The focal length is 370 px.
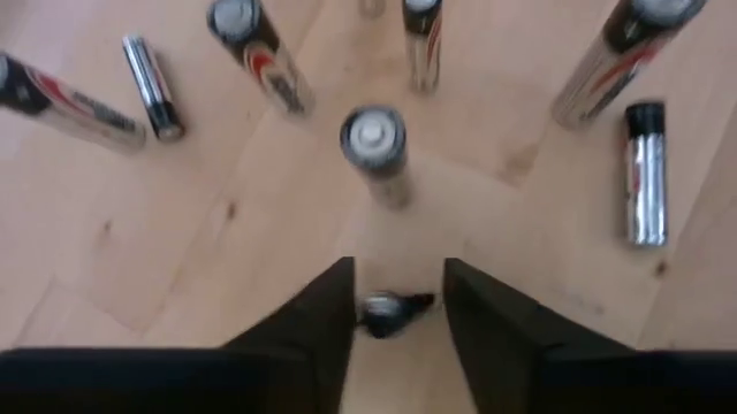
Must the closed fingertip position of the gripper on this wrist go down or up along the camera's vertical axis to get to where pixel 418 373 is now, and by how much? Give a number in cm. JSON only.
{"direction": "down", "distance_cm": 3.0}

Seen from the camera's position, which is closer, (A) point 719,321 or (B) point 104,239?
(A) point 719,321

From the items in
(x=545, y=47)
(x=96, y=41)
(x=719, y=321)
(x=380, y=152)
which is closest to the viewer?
(x=380, y=152)

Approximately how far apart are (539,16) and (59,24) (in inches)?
7.67

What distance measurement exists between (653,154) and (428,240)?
6.8 cm

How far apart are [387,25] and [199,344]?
0.424ft

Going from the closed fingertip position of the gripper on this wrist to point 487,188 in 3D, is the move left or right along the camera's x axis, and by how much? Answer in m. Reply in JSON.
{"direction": "right", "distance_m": 0.027}

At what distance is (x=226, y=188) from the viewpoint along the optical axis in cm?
13.3

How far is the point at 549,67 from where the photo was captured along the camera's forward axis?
0.403 feet

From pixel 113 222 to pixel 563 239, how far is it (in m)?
0.156

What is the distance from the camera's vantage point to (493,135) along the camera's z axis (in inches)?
4.79

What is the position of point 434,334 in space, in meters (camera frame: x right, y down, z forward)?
(0.019, 0.038, 0.114)

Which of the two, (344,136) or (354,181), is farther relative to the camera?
(354,181)

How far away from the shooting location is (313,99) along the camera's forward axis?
133 mm

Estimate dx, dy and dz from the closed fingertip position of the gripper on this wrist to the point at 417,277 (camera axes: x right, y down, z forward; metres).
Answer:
(0.004, 0.002, 0.008)

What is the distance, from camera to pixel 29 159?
0.149 m

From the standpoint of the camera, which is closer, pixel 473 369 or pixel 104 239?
pixel 473 369

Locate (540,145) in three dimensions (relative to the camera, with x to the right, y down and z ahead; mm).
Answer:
(54, -21, 119)

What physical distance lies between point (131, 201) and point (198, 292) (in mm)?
45

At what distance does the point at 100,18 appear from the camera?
0.512 feet

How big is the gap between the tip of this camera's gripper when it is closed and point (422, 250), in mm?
13

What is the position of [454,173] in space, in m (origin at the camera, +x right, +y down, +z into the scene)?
(0.027, -0.012, 0.122)

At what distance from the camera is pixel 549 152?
0.387 ft

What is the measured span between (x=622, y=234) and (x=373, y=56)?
0.099m

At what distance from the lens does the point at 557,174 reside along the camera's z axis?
0.382ft

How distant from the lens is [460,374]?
11.0 centimetres

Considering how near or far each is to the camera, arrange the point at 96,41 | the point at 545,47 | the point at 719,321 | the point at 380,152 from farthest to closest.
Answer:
the point at 96,41 → the point at 545,47 → the point at 719,321 → the point at 380,152
